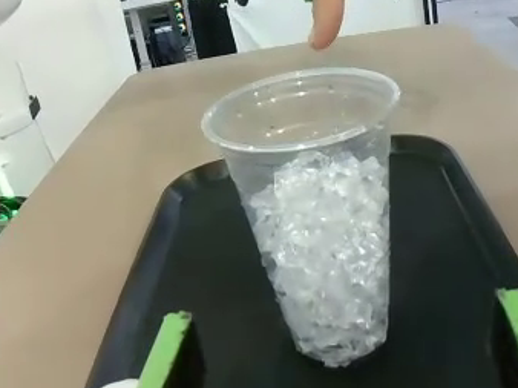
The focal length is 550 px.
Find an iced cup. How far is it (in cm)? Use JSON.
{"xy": [318, 180], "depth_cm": 22.8}
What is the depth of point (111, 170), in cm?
57.8
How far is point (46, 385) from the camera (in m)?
0.297
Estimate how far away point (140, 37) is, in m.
2.722
